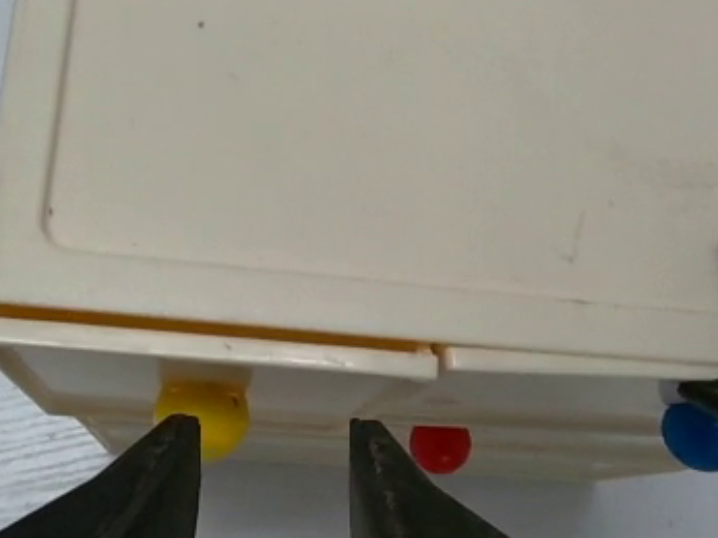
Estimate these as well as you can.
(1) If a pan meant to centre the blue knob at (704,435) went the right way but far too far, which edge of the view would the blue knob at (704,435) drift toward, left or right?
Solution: left
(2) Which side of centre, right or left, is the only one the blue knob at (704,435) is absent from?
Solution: left
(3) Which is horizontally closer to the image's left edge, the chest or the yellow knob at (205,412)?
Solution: the yellow knob
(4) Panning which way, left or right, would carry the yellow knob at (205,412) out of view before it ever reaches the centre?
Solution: right
